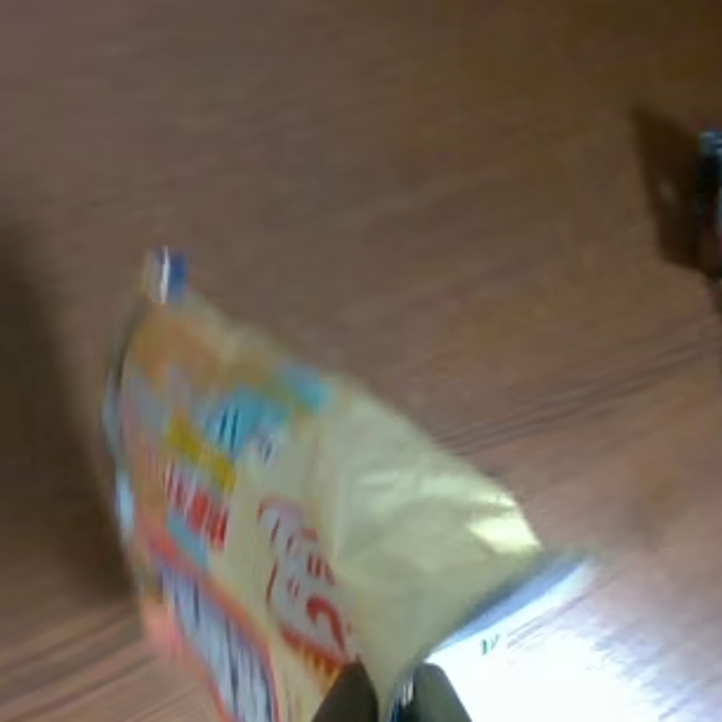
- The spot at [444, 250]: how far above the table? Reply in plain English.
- Its height is 0mm.
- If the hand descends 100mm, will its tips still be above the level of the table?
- Yes
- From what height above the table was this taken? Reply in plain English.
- It's 324mm up.
